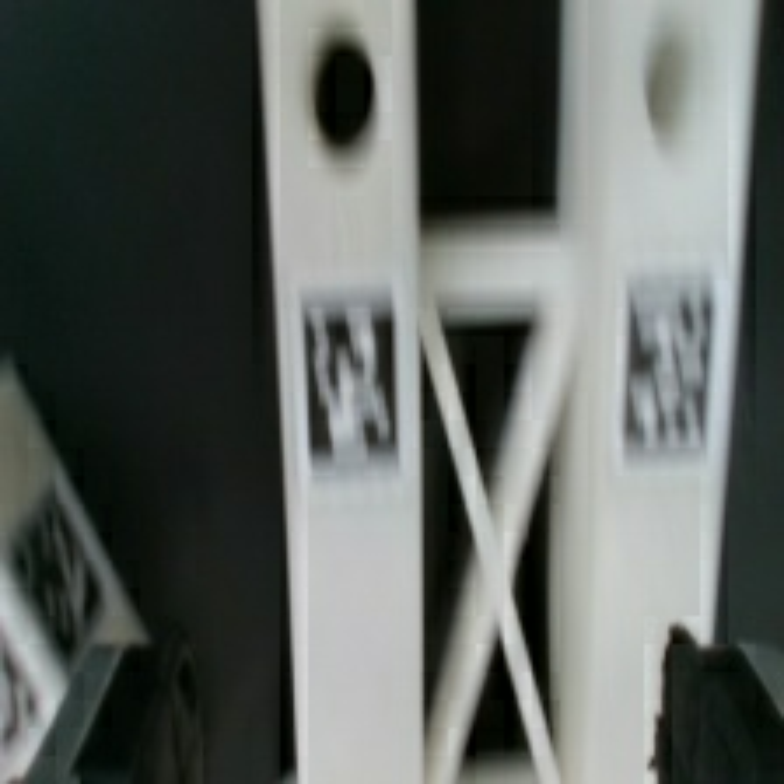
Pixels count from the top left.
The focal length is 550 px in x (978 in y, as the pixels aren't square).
Prompt: the square tag at column 348, row 348, width
Response: I'd say 1.8 centimetres.

Prompt: Tell me the distance between the camera and the square tag at column 348, row 348.
Response: It's about 11.7 centimetres away.

